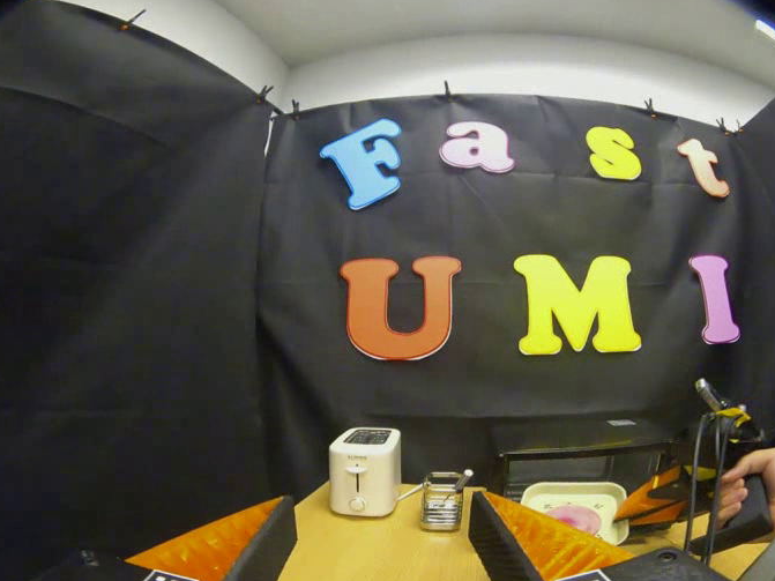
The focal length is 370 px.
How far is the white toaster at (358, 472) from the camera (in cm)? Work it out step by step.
Real size ≈ 12.4 cm
Edges: (329, 472), (400, 472)
Apparent size = 400 − 329 = 71 px
Distance = focal length × real size / apparent size = 370 × 12.4 / 71 = 64.6 cm
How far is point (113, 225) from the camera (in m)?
0.56
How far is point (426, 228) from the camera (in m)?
0.97
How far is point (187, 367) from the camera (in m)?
0.73
